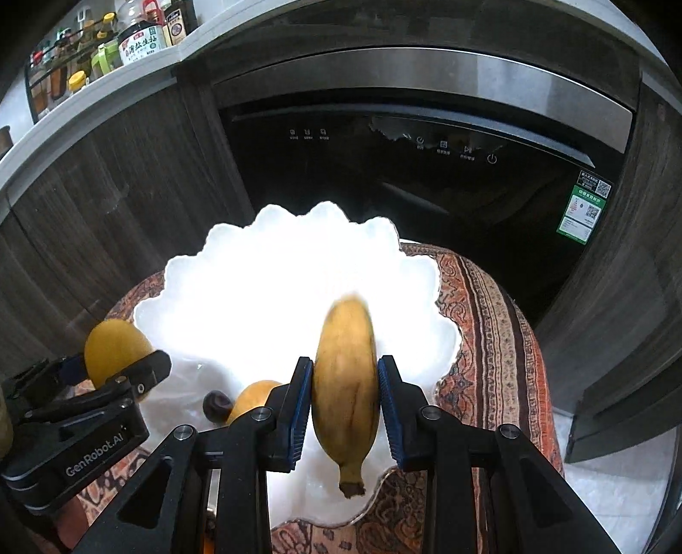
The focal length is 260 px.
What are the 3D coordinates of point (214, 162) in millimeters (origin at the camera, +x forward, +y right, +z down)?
(465, -259, -240)

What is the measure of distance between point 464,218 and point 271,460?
12.97 inches

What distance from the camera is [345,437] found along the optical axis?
9.1 cm

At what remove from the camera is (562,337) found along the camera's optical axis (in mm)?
318

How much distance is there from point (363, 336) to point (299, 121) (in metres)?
0.34

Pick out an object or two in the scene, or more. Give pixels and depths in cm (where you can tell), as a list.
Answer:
- small yellow banana (345, 385): 10.0 cm
- lemon (114, 346)
- orange-yellow fruit (251, 400): 16.5 cm

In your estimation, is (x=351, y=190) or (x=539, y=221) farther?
(x=351, y=190)

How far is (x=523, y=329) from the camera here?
210mm

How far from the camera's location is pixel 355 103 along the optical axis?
0.894 feet

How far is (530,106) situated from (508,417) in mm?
281

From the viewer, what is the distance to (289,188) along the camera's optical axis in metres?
0.45

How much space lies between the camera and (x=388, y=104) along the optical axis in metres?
0.25

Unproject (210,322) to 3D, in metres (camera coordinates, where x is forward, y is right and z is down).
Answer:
(0.246, -0.135, 0.045)

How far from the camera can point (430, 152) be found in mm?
269

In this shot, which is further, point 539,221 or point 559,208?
point 539,221

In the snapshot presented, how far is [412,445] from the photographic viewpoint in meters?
0.06

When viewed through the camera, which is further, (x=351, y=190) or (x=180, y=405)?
(x=351, y=190)

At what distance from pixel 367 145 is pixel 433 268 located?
0.20m
